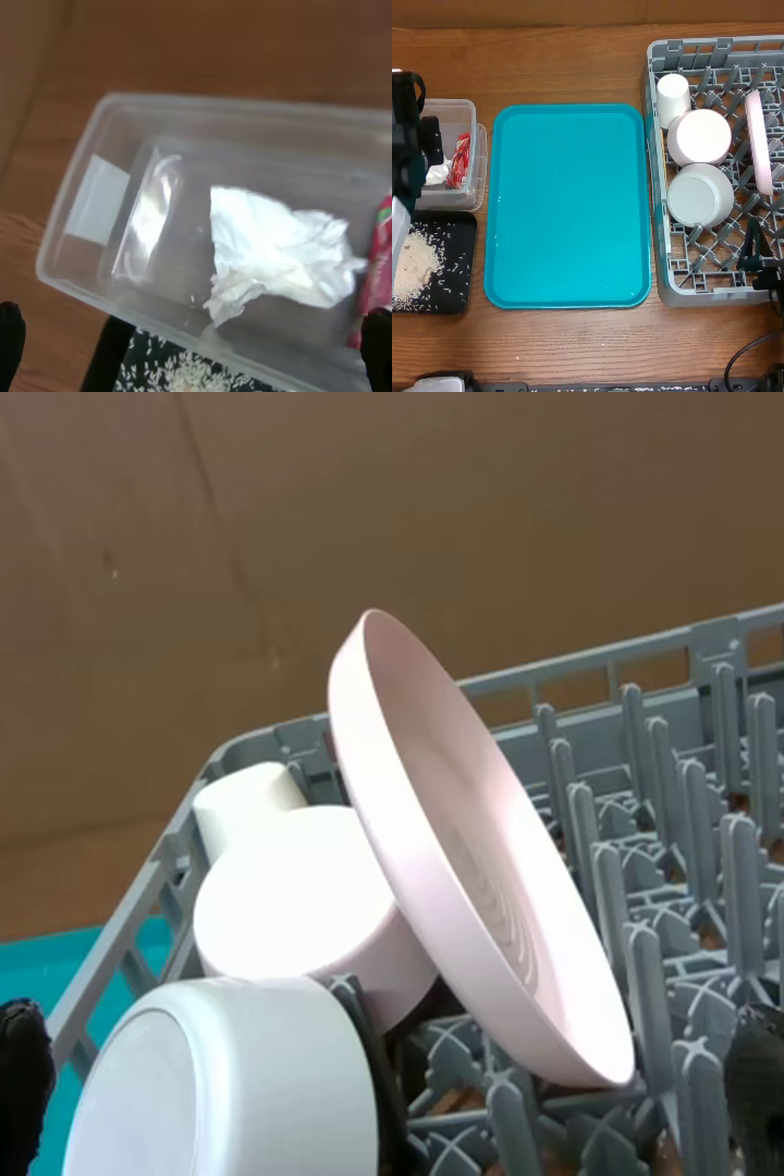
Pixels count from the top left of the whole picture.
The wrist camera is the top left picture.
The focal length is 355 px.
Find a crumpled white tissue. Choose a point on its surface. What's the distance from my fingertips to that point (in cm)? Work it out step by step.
Where the fingertips would meet: at (191, 322), depth ≈ 9.5 cm
Crumpled white tissue: at (282, 256), depth ≈ 29.7 cm
Ahead = object depth − fingertip depth = 29.7 − 9.5 = 20.2 cm
Right of the fingertips ≈ 7.4 cm
Down from the fingertips ≈ 1.6 cm
Total distance = √(ahead² + right² + down²) = √(20.2² + 7.4² + 1.6²) = 21.6 cm
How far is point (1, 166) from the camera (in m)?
0.538
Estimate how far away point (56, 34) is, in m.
0.589
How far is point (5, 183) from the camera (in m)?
0.531
